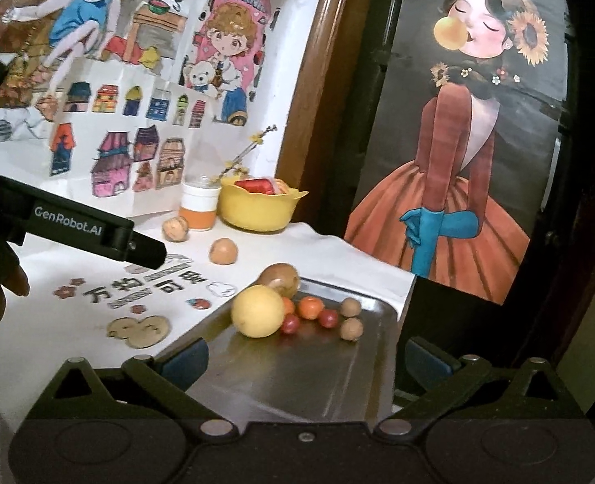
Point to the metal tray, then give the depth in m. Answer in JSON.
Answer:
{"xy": [327, 376], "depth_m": 0.277}

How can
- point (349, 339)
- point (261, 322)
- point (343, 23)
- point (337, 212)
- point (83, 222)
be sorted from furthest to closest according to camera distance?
1. point (337, 212)
2. point (343, 23)
3. point (349, 339)
4. point (261, 322)
5. point (83, 222)

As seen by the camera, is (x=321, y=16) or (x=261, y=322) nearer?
(x=261, y=322)

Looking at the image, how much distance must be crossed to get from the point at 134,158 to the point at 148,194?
0.083 m

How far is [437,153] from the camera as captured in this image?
2.758 feet

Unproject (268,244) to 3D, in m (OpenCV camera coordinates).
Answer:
(-0.060, 0.006, 0.631)

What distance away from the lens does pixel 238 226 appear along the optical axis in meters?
0.675

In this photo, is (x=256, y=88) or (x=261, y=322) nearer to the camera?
(x=261, y=322)

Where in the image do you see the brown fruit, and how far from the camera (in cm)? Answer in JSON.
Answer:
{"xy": [280, 278], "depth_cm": 38.4}

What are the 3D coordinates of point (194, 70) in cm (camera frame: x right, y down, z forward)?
(-20.8, -35.1, 52.5)

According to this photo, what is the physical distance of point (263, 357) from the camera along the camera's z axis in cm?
28.9

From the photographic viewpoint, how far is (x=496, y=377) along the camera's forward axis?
6.7 cm

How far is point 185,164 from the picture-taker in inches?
23.74

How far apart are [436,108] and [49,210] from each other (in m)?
0.975

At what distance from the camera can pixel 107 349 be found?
0.238 metres

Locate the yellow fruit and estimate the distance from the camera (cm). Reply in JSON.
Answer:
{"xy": [257, 311], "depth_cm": 30.3}

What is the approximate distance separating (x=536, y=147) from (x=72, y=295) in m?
1.155

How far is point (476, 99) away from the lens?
0.755m

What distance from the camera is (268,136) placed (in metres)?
0.817

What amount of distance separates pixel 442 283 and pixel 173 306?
2.762 ft
